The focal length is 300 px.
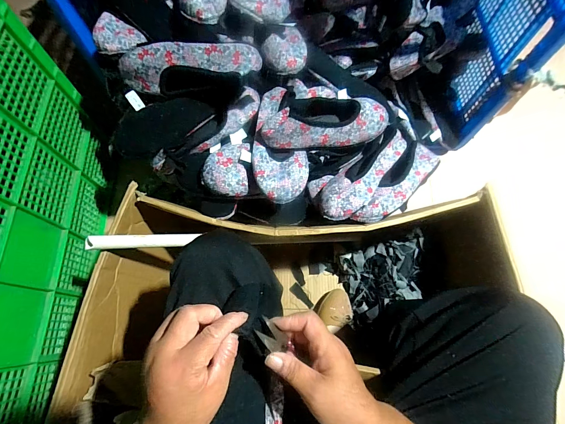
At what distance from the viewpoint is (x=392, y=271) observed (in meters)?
0.749

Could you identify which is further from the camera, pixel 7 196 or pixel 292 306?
pixel 292 306

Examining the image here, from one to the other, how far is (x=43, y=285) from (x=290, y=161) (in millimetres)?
575

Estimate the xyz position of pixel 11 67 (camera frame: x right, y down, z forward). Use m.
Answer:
(-0.529, -0.281, 0.584)

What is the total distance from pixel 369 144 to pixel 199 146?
0.359 metres

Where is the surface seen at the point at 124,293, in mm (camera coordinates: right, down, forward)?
(-317, 163, 602)

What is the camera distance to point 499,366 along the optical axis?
15.52 inches

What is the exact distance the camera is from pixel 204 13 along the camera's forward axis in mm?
535

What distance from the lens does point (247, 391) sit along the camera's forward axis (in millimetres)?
327

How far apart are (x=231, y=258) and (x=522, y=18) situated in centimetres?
92.2

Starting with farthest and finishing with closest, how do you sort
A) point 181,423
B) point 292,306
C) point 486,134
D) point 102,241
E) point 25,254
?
point 486,134
point 292,306
point 25,254
point 102,241
point 181,423

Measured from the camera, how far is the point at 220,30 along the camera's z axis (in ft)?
1.907

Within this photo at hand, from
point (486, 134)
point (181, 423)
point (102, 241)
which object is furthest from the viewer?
point (486, 134)

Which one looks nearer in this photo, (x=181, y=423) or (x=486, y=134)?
(x=181, y=423)

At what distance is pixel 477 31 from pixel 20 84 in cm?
118.2

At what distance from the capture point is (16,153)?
1.922 feet

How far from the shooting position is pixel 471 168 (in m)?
1.534

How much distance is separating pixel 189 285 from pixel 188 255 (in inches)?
1.54

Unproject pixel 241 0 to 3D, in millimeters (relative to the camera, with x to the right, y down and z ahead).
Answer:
(-72, -370, 525)

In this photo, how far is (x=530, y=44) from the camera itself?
71.5 centimetres

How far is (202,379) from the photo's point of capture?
26.5cm

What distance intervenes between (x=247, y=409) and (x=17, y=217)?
0.571 meters
